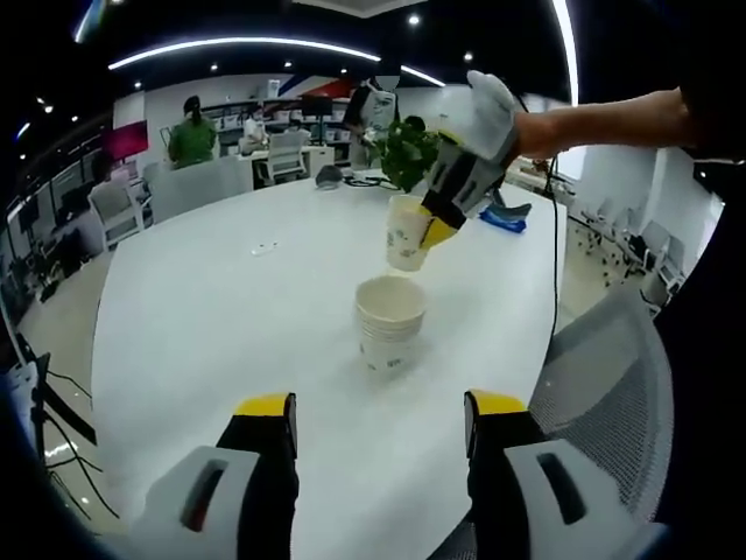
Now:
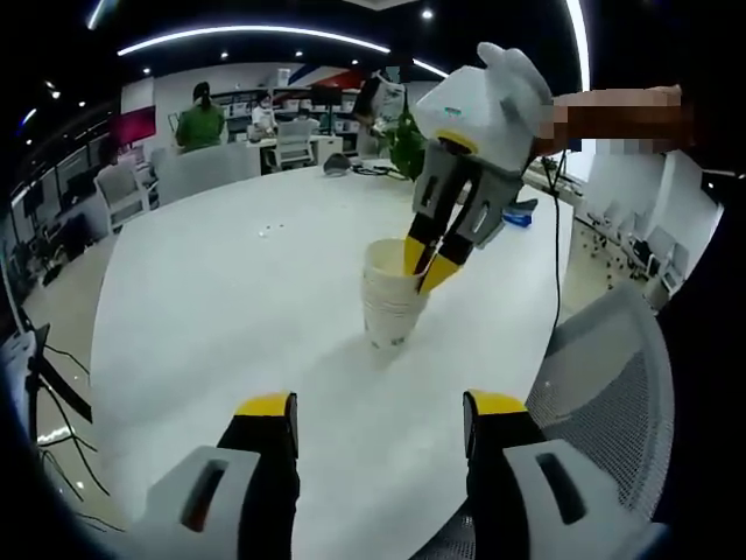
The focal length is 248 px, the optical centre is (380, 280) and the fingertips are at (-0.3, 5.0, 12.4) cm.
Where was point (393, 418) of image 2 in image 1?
[392, 432]
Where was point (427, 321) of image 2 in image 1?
[424, 335]
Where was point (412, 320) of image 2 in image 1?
[408, 342]
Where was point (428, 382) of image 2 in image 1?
[426, 396]
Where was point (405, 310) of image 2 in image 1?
[401, 335]
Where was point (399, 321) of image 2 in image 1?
[394, 344]
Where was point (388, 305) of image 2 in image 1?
[385, 332]
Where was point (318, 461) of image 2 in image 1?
[320, 473]
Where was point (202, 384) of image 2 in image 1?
[202, 402]
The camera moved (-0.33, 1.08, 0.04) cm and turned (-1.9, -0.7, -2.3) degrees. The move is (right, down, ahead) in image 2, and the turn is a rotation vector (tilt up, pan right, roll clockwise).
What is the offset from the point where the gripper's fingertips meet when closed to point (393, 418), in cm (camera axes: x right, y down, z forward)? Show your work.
Same point in image 1: (392, 432)
Lens distortion: too large to triangulate
Depth ≈ 23.7 cm
Right of the camera ≈ 1.4 cm
Down from the camera ≈ 14.8 cm
Offset = (right, down, depth) - fingertips = (1.4, 14.8, 23.7) - (-0.3, 5.0, 12.4) = (1.7, 9.8, 11.3) cm
Would the fingertips close on that exact spot? no
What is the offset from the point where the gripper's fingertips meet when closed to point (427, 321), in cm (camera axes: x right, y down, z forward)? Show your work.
Same point in image 1: (424, 335)
Lens distortion: small
Corrected for the turn = (424, 335) rotated by (1.9, 0.7, 2.3) degrees = (425, 328)
Disparity in y = 328 - 321 = 7 px, too small to triangulate
Depth ≈ 36.0 cm
Right of the camera ≈ 6.9 cm
Down from the camera ≈ 6.1 cm
Offset = (right, down, depth) - fingertips = (6.9, 6.1, 36.0) - (-0.3, 5.0, 12.4) = (7.2, 1.1, 23.6) cm
Would the fingertips close on that exact spot? no
